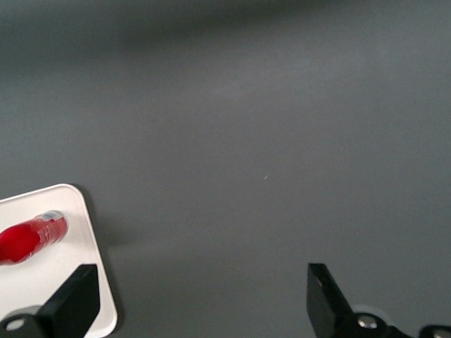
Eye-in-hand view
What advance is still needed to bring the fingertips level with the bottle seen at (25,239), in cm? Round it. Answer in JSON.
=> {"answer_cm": 30}
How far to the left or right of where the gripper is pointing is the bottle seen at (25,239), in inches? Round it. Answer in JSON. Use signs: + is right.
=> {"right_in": -10}
